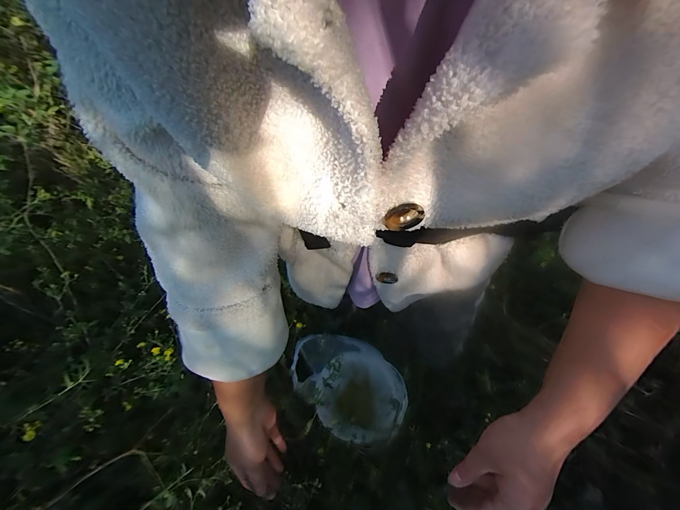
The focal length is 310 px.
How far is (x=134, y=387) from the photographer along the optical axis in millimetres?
559

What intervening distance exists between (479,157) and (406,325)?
34.56 inches

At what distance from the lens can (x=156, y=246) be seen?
10.09 inches

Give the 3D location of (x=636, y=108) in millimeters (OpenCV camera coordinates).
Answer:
(135, -66, 140)

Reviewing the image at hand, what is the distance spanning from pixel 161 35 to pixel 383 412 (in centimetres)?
88.7

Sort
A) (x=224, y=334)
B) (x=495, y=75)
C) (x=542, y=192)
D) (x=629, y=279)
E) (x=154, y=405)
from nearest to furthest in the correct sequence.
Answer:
(x=495, y=75) < (x=542, y=192) < (x=629, y=279) < (x=224, y=334) < (x=154, y=405)

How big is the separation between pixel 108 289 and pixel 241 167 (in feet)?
3.21

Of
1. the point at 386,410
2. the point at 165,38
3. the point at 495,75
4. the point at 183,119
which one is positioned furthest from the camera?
the point at 386,410

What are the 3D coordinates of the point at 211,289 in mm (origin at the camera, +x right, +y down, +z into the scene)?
(-114, 30, 272)

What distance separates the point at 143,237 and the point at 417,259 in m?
0.25

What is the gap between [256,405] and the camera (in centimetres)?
36.9

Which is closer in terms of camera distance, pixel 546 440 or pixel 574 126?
pixel 574 126

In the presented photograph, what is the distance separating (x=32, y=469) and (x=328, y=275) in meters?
0.51

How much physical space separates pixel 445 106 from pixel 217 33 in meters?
0.11

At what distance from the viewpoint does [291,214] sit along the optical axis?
0.800 feet

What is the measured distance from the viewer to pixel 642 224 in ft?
0.75

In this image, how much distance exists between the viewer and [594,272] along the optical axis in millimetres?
250

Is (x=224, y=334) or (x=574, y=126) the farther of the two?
(x=224, y=334)

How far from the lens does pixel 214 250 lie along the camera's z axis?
246 millimetres

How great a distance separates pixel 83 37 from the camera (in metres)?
0.15

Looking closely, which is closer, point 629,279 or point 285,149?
point 285,149

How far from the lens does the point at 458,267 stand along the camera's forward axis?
12.70 inches

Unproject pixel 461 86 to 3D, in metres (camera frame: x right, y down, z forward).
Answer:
(0.046, -0.064, 0.117)
